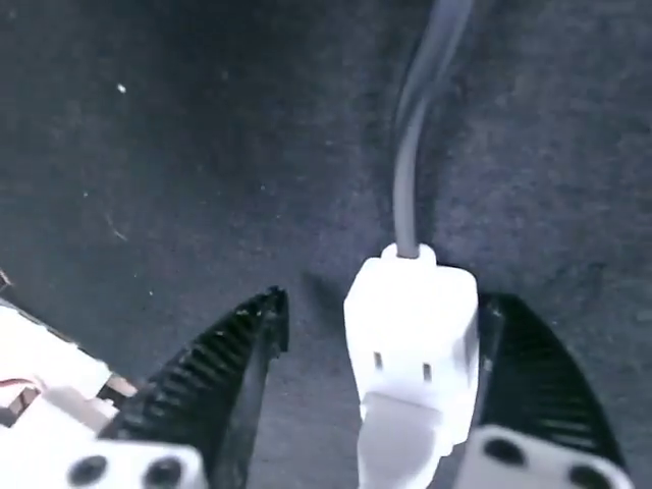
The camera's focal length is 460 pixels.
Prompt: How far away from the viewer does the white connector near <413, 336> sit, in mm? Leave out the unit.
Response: 106

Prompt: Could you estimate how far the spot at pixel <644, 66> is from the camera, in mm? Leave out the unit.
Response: 73

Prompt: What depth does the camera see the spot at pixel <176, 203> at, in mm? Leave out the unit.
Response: 127

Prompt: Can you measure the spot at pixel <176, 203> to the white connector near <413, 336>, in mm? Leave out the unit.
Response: 72

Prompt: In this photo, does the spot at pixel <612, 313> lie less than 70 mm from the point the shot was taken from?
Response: No

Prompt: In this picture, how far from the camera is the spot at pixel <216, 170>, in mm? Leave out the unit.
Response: 115

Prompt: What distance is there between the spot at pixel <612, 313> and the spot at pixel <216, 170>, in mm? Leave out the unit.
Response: 99

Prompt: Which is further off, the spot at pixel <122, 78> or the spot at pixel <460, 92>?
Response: spot at pixel <122, 78>

